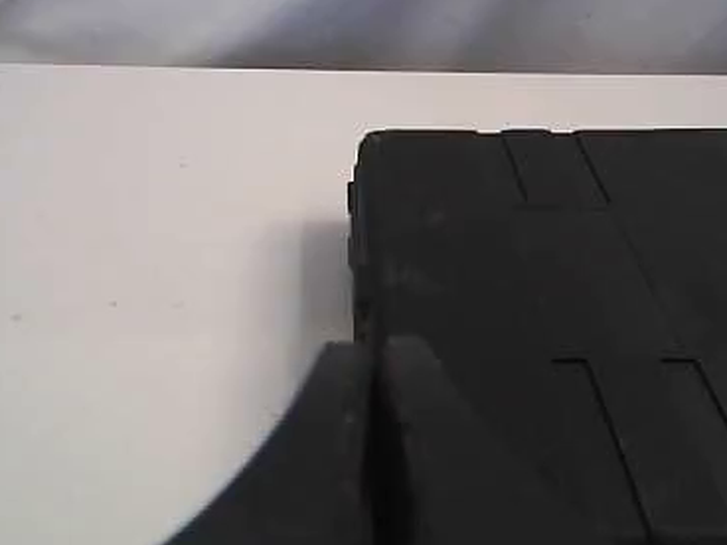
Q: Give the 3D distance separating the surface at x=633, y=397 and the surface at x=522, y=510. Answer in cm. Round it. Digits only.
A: 26
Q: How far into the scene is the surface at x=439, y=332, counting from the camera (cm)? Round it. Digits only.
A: 35
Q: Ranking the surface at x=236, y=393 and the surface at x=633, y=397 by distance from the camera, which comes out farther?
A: surface at x=236, y=393
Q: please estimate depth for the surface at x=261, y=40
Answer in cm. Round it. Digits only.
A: 88
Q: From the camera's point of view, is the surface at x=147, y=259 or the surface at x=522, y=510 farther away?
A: surface at x=147, y=259
